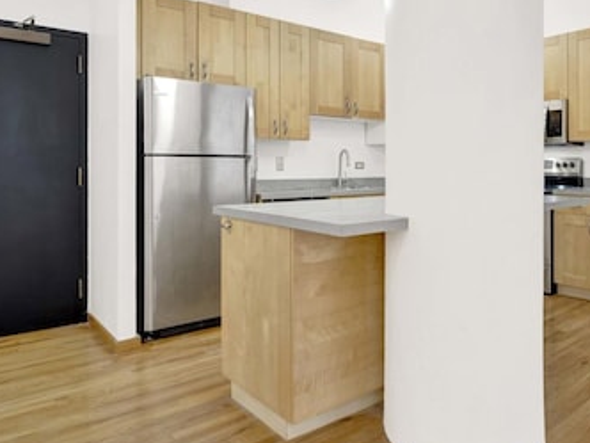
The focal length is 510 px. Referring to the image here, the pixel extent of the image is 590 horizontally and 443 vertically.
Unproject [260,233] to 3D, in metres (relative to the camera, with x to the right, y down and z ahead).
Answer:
(-0.13, 0.04, 2.21)

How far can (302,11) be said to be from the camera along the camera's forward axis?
15.8ft

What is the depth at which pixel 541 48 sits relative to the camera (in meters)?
1.67

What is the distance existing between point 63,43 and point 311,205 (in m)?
2.49

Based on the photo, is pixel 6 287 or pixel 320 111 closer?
pixel 6 287

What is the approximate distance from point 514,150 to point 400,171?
1.40 ft

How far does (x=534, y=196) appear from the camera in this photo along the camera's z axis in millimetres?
1707

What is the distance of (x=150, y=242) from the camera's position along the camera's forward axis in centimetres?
347

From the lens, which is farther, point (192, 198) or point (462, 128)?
point (192, 198)

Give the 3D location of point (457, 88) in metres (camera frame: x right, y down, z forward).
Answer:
(0.56, -0.46, 1.63)

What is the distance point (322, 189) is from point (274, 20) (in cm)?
164

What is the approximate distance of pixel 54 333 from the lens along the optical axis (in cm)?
384

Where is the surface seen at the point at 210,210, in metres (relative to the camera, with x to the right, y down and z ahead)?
(-0.55, -0.09, 3.68)

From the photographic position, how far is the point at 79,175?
3965 mm

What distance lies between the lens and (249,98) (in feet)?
12.3

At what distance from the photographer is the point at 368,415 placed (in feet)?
7.48

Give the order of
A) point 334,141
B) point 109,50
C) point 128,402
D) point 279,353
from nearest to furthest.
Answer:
point 279,353 → point 128,402 → point 109,50 → point 334,141

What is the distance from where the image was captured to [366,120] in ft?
17.0

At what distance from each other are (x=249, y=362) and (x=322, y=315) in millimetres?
453

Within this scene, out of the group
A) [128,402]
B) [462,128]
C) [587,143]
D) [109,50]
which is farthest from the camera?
[587,143]

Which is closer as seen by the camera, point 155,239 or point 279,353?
point 279,353

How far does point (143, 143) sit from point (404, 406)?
235 centimetres

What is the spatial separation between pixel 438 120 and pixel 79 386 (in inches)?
89.1
